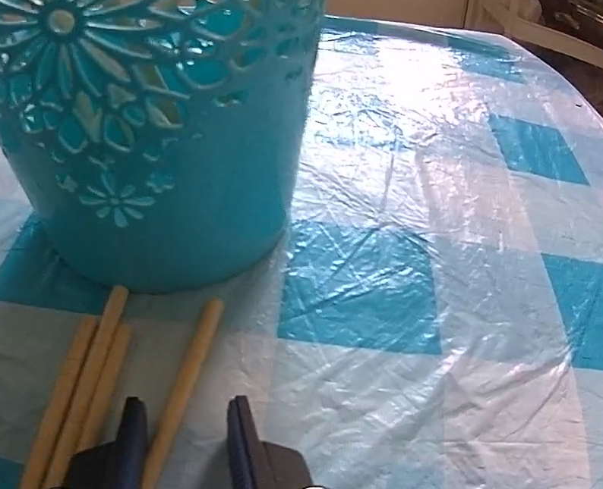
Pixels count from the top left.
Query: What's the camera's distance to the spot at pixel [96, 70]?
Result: 3.5 in
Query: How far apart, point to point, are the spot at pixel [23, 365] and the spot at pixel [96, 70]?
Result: 3.9 in
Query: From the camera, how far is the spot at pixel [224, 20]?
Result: 3.6 in
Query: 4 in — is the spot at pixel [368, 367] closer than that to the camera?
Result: nope
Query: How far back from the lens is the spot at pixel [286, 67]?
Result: 4.5 in
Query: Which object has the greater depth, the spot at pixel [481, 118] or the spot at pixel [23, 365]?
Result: the spot at pixel [481, 118]
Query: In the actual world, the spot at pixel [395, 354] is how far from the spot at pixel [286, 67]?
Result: 3.6 in
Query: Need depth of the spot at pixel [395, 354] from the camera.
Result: 5.7 in
